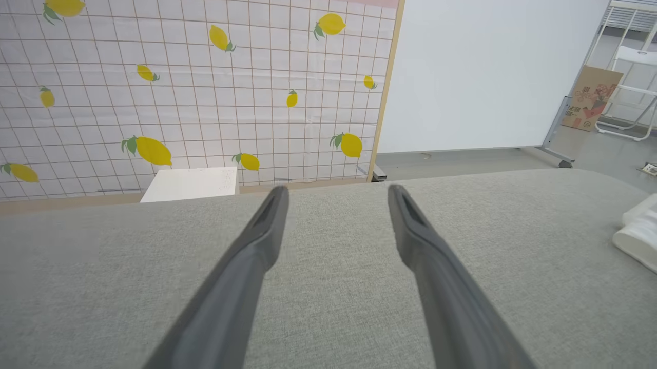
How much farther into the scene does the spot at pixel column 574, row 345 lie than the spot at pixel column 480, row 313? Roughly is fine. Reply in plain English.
The camera's distance to the spot at pixel column 574, row 345 is greater than its distance to the spot at pixel column 480, row 313 by 11 centimeters.
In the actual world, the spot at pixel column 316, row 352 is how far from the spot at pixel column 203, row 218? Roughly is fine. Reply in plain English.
Measured point to point, the spot at pixel column 316, row 352 and the spot at pixel column 203, row 218 are 18 centimeters apart.
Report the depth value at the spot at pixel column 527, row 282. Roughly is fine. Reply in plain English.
In camera coordinates, the spot at pixel column 527, row 282 has a depth of 22 centimeters.
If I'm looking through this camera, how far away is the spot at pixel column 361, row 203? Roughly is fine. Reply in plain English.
The photo places the spot at pixel column 361, row 203 at a depth of 31 centimeters.
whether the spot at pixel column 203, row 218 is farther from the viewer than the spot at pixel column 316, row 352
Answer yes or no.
Yes
